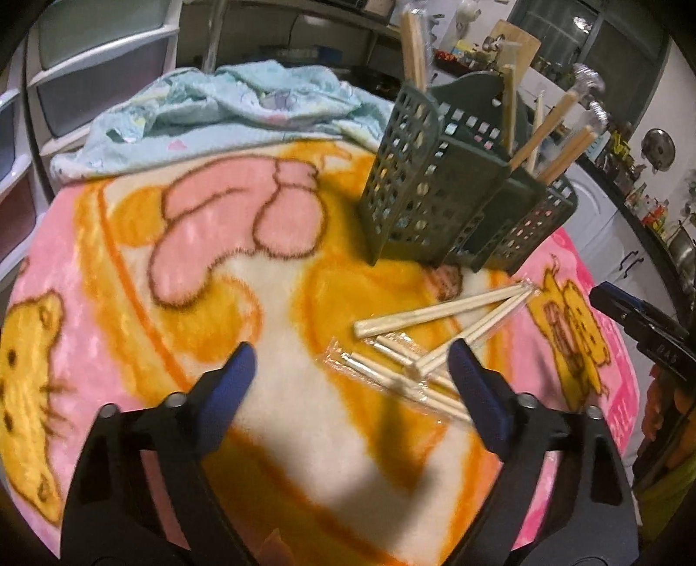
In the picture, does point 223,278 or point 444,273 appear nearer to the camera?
point 223,278

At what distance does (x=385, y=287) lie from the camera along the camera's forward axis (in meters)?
0.189

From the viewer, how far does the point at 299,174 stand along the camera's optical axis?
0.788 ft

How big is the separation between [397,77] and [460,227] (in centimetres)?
146.6

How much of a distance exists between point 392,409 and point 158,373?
0.131 m

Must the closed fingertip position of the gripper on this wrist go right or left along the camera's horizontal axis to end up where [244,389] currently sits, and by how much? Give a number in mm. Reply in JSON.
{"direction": "left", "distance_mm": 43}

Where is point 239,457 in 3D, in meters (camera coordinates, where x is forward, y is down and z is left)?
(0.100, 0.087, 0.052)

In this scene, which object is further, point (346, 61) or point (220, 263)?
point (346, 61)

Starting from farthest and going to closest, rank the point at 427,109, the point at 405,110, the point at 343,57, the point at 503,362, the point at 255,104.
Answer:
the point at 343,57 → the point at 255,104 → the point at 503,362 → the point at 405,110 → the point at 427,109

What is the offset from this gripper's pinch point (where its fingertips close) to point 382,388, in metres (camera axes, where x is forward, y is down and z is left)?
(0.014, 0.029, -0.020)

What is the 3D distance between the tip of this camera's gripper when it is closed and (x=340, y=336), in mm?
26

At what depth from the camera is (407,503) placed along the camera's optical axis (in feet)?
0.343

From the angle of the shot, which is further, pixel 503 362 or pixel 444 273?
pixel 444 273

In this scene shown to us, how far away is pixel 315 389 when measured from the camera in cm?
13.4

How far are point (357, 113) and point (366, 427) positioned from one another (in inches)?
14.83

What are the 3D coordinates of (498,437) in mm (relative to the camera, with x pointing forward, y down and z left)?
(61, 49, -46)

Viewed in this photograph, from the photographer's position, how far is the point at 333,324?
0.526 feet

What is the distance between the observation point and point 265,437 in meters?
0.111

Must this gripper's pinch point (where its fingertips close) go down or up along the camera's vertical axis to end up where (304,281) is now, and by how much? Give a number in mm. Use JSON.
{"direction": "up", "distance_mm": 32}

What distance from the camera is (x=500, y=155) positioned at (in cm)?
19.4

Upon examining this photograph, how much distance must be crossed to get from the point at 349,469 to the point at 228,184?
8.93 inches

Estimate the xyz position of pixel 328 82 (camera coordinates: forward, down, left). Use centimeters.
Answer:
(30.7, -27.4, 2.7)

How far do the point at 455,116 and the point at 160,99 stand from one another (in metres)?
0.365

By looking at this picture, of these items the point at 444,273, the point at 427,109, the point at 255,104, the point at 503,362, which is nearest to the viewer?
the point at 427,109

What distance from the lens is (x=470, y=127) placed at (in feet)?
0.611

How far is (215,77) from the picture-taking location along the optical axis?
288mm

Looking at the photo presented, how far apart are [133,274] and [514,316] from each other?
1.023 ft
